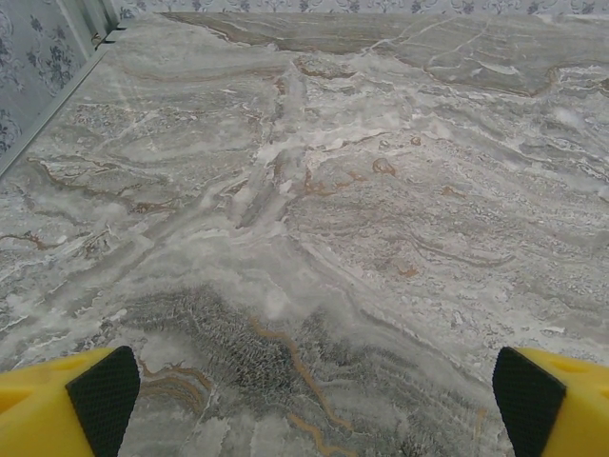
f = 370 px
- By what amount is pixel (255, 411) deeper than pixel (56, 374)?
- approximately 72 mm
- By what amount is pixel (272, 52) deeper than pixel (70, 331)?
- approximately 153 mm
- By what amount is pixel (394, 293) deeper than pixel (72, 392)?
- approximately 107 mm
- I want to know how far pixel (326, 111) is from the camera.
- approximately 267 mm
